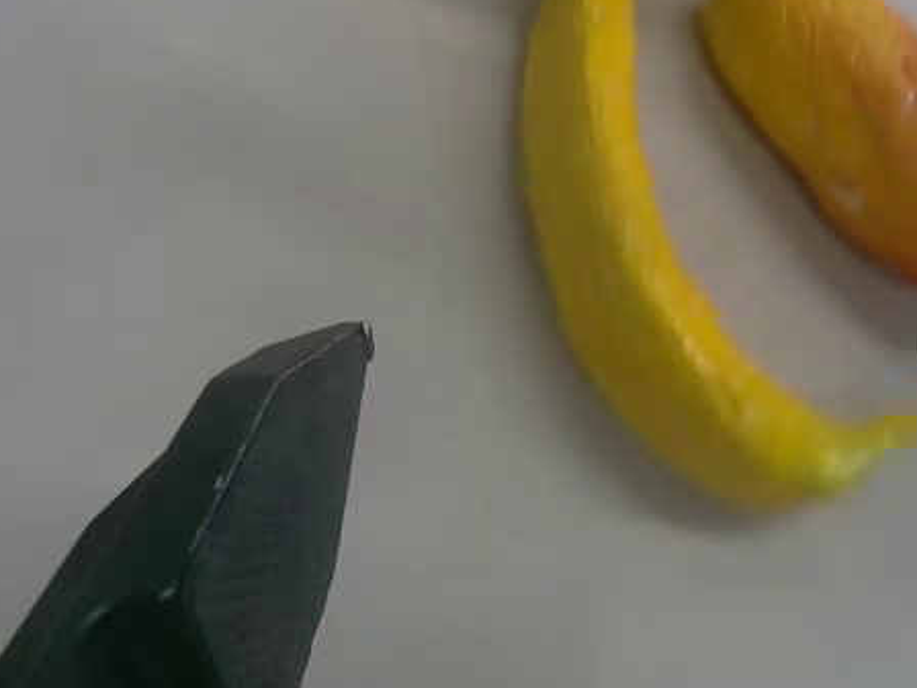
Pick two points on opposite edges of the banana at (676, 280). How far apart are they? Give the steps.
True size ≈ 12.4 cm
Opposite edges: (528, 52), (816, 497)
Size in pixels = √((816 − 528)² + (497 − 52)²) = 530 px
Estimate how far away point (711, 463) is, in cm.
16.6
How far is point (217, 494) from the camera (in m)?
0.061
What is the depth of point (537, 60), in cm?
20.0
